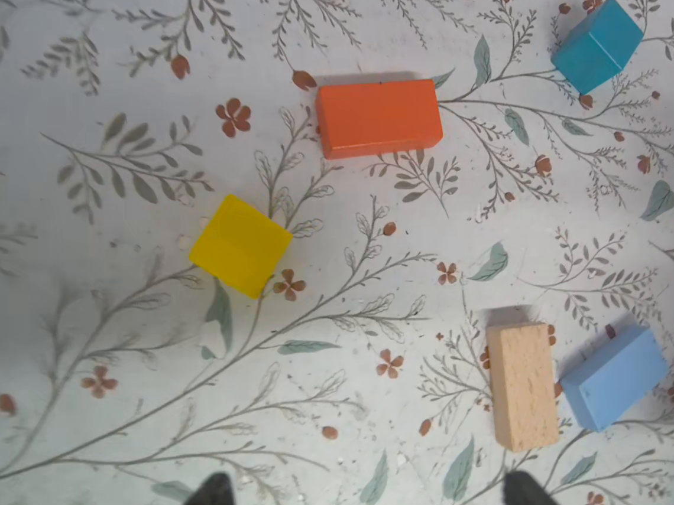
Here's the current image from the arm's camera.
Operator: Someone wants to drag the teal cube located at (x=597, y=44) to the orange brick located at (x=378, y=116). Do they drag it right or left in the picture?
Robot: Left.
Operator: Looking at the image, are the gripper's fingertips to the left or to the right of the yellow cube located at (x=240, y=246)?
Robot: Right.
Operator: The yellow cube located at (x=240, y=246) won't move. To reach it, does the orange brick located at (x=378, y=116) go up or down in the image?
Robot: Down.
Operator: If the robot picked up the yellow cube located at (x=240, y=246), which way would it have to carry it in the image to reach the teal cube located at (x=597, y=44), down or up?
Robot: Up.
